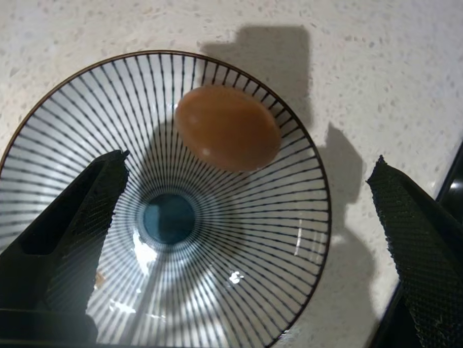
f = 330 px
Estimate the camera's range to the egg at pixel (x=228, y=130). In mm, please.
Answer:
I'd say 168 millimeters.
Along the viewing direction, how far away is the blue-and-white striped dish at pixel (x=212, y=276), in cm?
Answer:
Depth: 19.8 centimeters.
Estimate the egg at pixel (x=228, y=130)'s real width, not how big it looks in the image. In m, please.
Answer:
Looks like 0.041 meters.
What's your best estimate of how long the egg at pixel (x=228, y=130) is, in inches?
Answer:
Looks like 2.3 inches.
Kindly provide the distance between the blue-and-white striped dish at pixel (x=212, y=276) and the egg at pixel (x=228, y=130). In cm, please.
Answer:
I'd say 8.9 centimeters.
